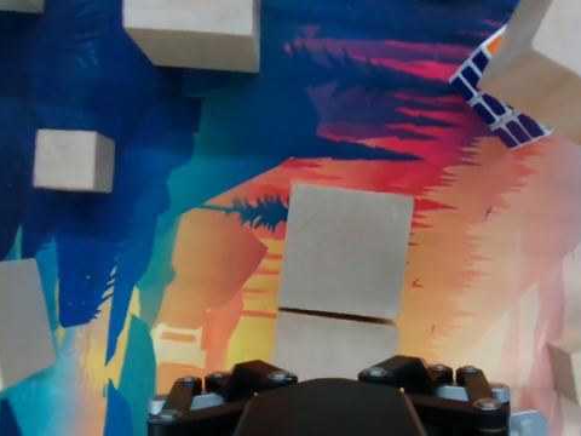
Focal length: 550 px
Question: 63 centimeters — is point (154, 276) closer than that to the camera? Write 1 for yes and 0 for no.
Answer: 1

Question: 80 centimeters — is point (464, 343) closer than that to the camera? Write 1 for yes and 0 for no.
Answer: 1

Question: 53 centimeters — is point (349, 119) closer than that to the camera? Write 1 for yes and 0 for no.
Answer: 1

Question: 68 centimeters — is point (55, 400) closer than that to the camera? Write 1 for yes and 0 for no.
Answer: 1

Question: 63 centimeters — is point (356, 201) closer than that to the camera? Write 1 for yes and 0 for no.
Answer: 1

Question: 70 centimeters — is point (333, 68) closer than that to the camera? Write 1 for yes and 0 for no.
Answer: 1

